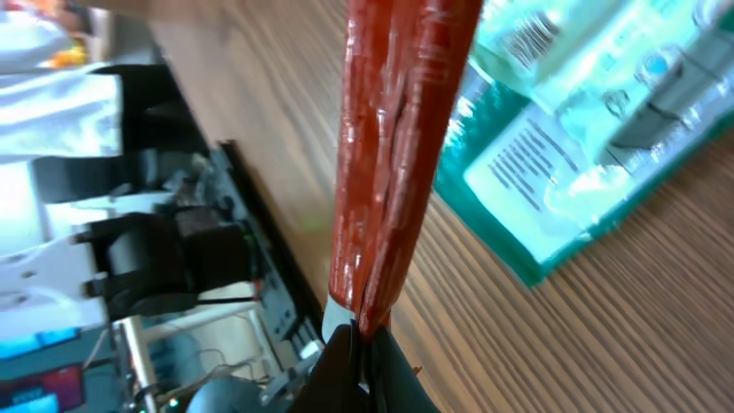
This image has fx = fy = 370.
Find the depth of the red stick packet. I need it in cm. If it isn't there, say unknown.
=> Around 6.6 cm
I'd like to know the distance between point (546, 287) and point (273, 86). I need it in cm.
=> Around 30.5 cm
